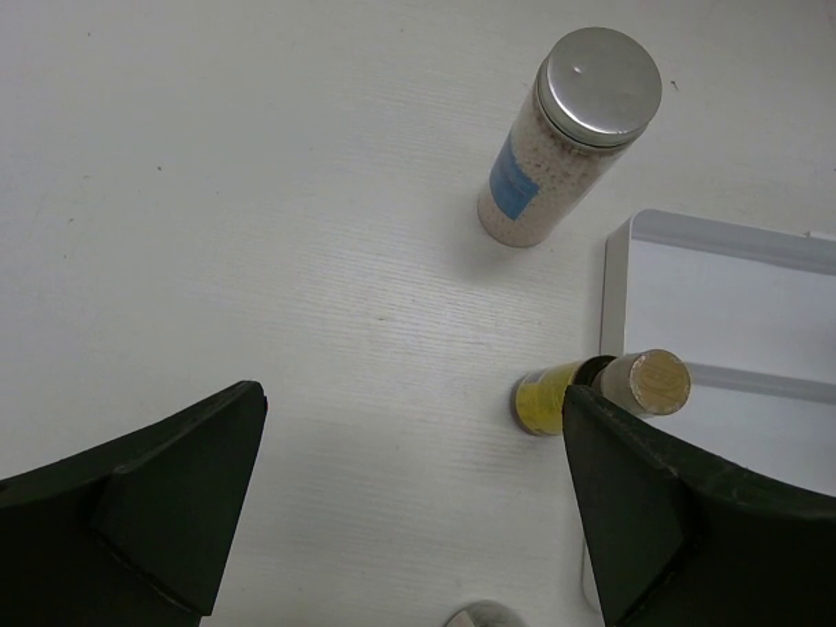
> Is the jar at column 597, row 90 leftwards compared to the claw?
no
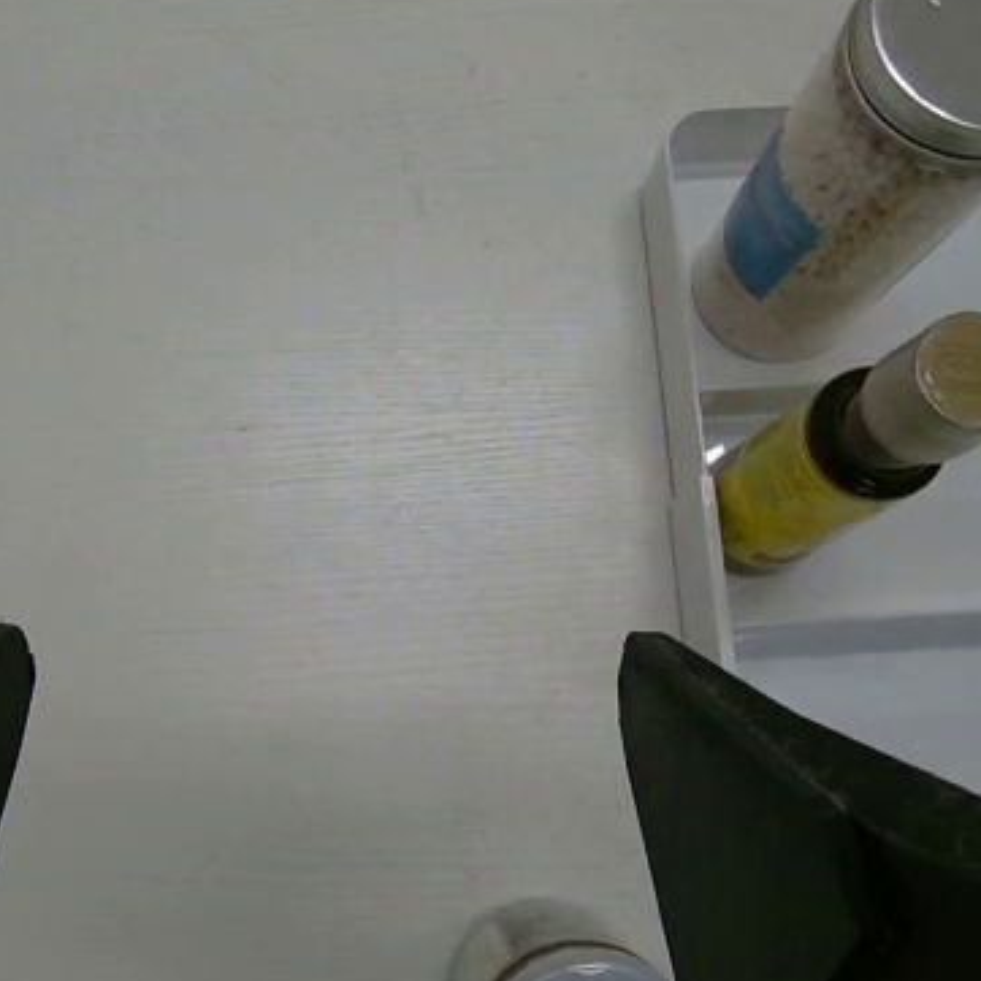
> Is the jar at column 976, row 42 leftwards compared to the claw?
no
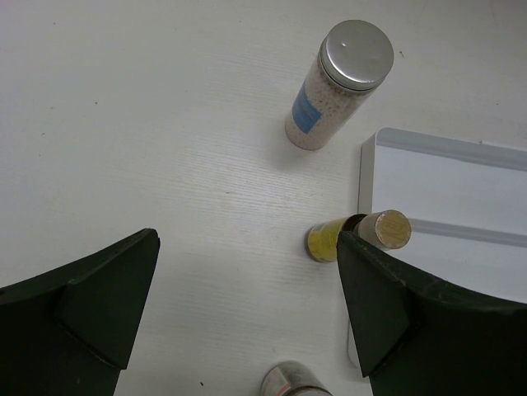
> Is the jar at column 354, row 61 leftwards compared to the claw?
no
